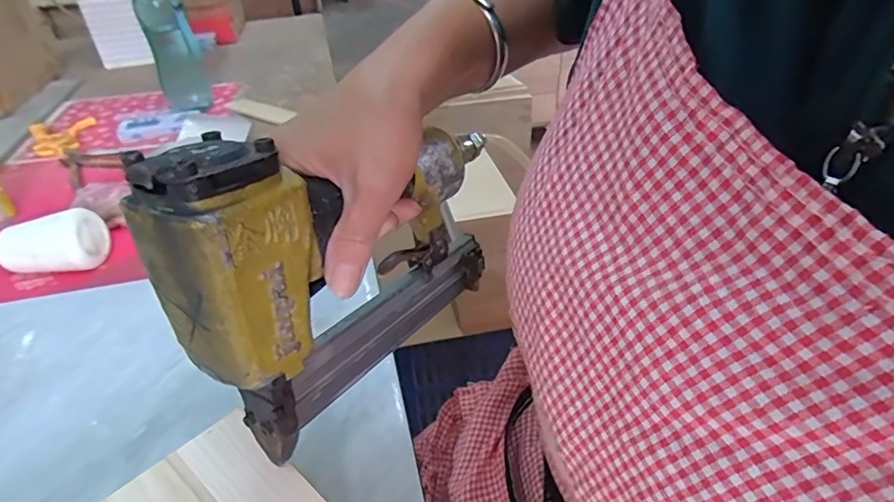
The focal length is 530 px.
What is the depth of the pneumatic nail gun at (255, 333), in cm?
29.2
